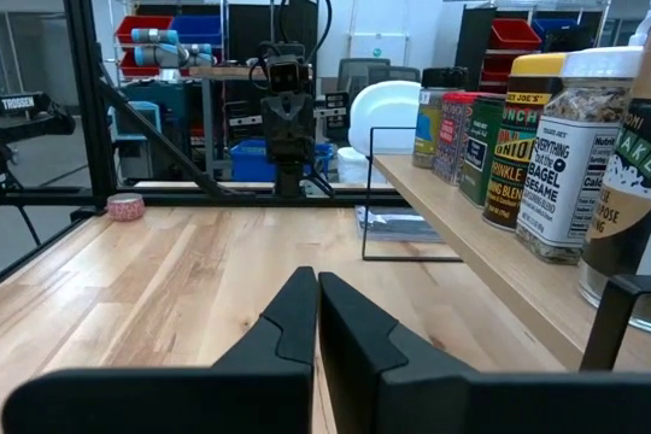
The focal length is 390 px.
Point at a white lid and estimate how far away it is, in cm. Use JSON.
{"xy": [611, 62], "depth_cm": 17.6}
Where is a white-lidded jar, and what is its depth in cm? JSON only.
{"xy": [580, 122], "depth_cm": 18.7}
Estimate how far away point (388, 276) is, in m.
0.504
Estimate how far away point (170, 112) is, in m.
2.565
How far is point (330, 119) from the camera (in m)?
0.586
